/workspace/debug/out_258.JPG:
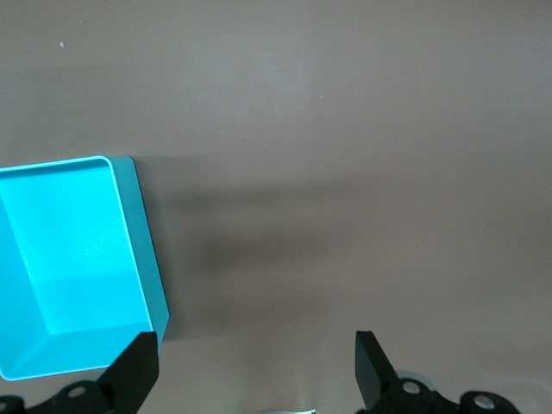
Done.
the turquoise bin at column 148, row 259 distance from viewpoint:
53.8 cm
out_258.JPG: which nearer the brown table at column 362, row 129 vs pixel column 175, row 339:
The brown table at column 362, row 129
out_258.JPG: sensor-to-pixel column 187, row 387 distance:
65.2 cm
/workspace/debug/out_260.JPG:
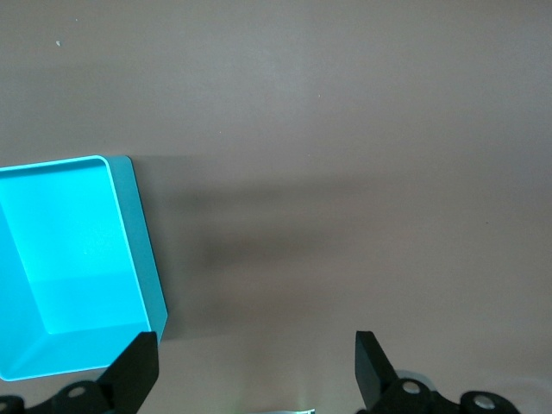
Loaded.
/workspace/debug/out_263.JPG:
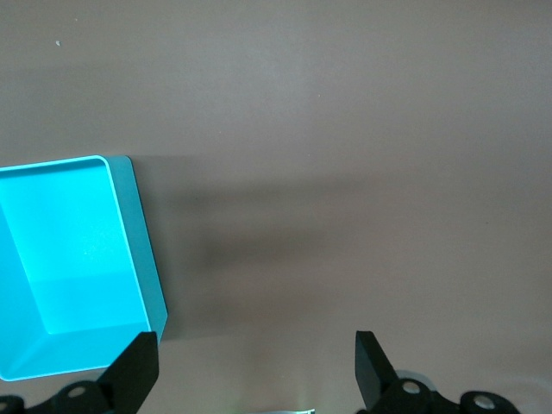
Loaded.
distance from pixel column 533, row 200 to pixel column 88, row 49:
76.6 cm
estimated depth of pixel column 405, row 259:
60.1 cm
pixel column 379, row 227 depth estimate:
58.2 cm
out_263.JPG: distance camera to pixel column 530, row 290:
63.2 cm
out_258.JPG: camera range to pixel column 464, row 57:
51.8 cm
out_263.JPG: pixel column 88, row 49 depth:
48.6 cm
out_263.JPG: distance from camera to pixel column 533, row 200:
58.3 cm
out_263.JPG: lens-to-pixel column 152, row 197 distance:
54.8 cm
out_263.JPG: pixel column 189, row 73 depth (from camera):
50.1 cm
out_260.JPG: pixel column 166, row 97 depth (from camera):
50.9 cm
